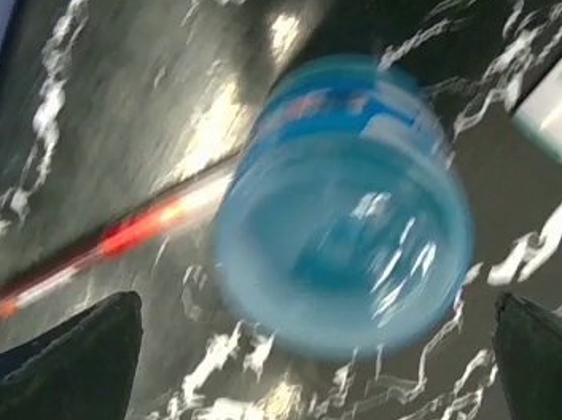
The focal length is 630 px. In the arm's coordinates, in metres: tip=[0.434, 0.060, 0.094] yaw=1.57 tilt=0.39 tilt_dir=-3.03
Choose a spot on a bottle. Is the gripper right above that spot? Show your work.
Bottle: pixel (343, 226)
Where the gripper would land: (314, 284)
Gap right in the image ≈ 0.007 m
Gap up in the image ≈ 0.019 m
Image right, in the arm's axes = (cos(yaw), sin(yaw)) = (cos(1.57), sin(1.57)) = (0.001, 1.000)
Image up, in the arm's axes = (-sin(yaw), cos(yaw)) = (-1.000, 0.001)
Move = gap right × image right + gap up × image up = 0.007 × (0.001, 1.000) + 0.019 × (-1.000, 0.001) = (-0.019, 0.007) m
Goal = tip + move = (0.434, 0.060) + (-0.019, 0.007) = (0.415, 0.067) m
Distance to move = √((-0.019)² + 0.007²) = 0.02025 m
Lined up (within 0.02 m)? 0.02025 ≥ 0.02, so no
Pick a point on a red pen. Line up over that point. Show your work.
Red pen: pixel (195, 196)
Where the gripper would land: (314, 284)
Gap right in the image ≈ -0.047 m
Gap up in the image ≈ -0.008 m, ignoring height (the point only appears above the landing spot because of the viewpoint)
Image right, in the arm's axes = (cos(yaw), sin(yaw)) = (cos(1.57), sin(1.57)) = (0.001, 1.000)
Image up, in the arm's axes = (-sin(yaw), cos(yaw)) = (-1.000, 0.001)
Move = gap right × image right + gap up × image up = -0.047 × (0.001, 1.000) + (-0.008) × (-1.000, 0.001) = (0.008, -0.047) m
Goal = tip + move = (0.434, 0.060) + (0.008, -0.047) = (0.442, 0.013) m
Distance to move = √(0.008² + (-0.047)²) = 0.048 m
Lined up before moving (within 0.02 m)? 0.048 ≥ 0.02, so no
